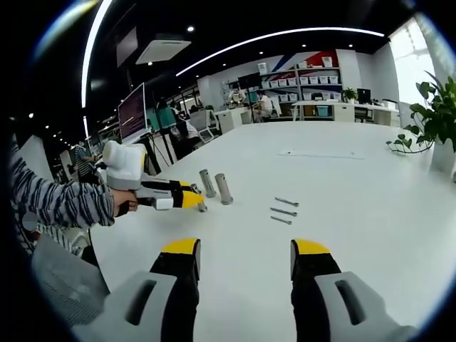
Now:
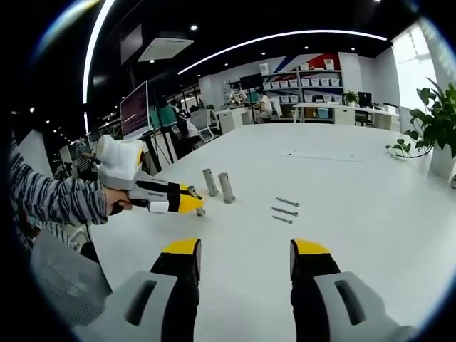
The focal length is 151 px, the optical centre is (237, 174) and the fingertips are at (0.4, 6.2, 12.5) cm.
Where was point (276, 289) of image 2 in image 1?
[276, 290]
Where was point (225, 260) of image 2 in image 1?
[223, 262]
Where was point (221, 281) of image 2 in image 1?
[220, 282]
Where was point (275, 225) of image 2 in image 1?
[273, 225]
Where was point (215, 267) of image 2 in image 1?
[212, 270]
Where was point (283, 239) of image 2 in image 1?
[282, 239]
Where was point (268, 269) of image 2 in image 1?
[266, 272]
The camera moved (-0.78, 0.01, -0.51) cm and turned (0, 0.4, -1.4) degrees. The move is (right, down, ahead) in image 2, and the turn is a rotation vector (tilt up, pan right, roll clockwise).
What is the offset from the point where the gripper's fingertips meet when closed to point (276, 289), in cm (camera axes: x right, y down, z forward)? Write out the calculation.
Match in image 1: (276, 290)
Lens distortion: too large to triangulate
Depth ≈ 14.0 cm
Right of the camera ≈ 4.7 cm
Down from the camera ≈ 14.1 cm
Offset = (right, down, depth) − fingertips = (4.7, 14.1, 14.0) − (0.4, 6.2, 12.5) = (4.3, 7.9, 1.5) cm
Between the fingers? no
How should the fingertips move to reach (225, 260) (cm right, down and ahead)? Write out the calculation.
Match in image 1: (223, 262)
Lens distortion: too large to triangulate
Depth ≈ 19.4 cm
Right of the camera ≈ -1.7 cm
Down from the camera ≈ 12.5 cm
Offset = (right, down, depth) − fingertips = (-1.7, 12.5, 19.4) − (0.4, 6.2, 12.5) = (-2.1, 6.3, 6.9) cm
Between the fingers? no
